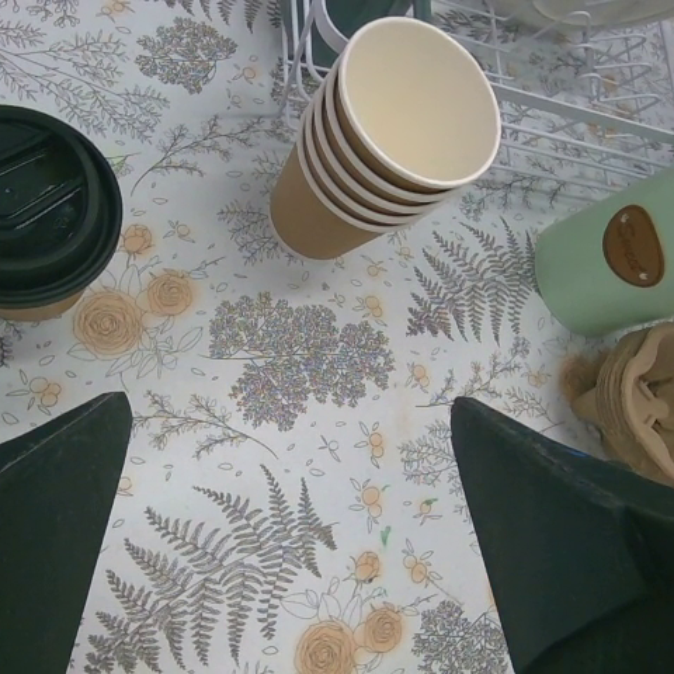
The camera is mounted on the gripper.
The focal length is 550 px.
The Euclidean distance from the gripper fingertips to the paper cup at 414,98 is 180 millimeters.
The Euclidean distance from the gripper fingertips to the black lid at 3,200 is 153 millimeters.
